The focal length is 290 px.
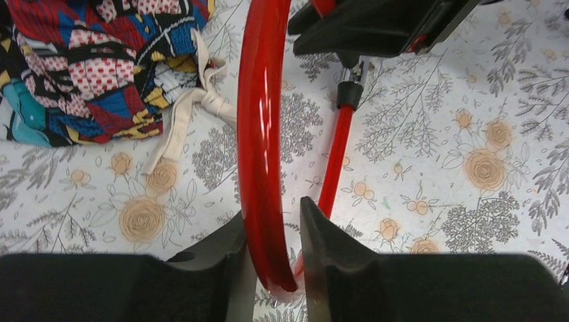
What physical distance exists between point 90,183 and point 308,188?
0.642 feet

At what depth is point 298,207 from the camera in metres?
0.262

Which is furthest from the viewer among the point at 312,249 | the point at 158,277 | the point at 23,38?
the point at 23,38

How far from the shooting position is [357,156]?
275 millimetres

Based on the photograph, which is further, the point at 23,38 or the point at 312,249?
the point at 23,38

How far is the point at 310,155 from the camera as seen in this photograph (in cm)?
27.3

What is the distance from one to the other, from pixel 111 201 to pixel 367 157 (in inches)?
9.31

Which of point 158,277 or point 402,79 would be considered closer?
point 158,277

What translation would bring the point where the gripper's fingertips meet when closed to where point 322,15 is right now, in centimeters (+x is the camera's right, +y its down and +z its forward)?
(2.7, -11.9, 4.4)

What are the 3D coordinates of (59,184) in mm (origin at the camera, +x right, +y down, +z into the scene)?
(-200, 18, 252)

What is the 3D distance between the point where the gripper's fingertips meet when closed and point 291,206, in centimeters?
11.4

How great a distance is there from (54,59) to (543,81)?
0.446 metres

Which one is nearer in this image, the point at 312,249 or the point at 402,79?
the point at 312,249

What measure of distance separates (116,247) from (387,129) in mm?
269

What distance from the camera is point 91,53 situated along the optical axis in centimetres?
19.7

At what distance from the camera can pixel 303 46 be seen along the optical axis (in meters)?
0.202

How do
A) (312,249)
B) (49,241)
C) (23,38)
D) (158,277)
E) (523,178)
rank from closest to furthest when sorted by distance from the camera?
1. (158,277)
2. (312,249)
3. (23,38)
4. (49,241)
5. (523,178)

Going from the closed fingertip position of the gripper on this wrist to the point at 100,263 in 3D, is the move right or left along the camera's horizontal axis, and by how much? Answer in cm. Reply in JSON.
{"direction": "left", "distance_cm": 2.0}

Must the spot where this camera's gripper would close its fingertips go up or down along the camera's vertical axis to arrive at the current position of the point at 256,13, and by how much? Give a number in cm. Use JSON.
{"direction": "up", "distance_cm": 5.9}

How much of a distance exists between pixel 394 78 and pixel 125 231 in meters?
0.294

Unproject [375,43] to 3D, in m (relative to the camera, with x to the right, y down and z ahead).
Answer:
(0.065, -0.087, 0.208)

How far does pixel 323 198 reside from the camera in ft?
0.783

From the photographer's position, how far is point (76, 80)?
0.196 meters

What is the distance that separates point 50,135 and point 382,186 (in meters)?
0.296

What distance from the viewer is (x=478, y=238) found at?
10.48 inches

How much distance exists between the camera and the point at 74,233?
24.5cm

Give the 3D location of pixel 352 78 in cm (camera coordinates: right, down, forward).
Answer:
(6.4, -8.3, 27.7)
